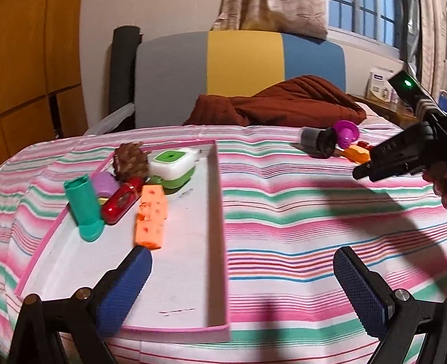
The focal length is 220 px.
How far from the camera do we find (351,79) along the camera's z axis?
3.987ft

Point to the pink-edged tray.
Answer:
(217,218)

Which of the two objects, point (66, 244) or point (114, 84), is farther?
point (114, 84)

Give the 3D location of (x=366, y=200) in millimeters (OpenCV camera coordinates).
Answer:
(196, 26, 254)

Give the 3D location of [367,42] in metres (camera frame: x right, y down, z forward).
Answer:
(1.062, -1.073, 1.134)

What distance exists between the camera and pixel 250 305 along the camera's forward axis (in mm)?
145

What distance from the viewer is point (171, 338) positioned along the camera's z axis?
0.110 metres

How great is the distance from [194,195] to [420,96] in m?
0.290

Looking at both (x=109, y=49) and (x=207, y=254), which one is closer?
(x=207, y=254)

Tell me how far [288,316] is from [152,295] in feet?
0.355

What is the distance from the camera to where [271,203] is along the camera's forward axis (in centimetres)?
27.3

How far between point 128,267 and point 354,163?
408 millimetres

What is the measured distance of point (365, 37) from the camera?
112.5 cm

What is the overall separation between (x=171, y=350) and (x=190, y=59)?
3.637 ft

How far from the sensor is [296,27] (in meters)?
0.895

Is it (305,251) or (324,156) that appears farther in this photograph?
(324,156)

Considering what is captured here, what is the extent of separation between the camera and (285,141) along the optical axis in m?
0.436

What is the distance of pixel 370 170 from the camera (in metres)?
0.230
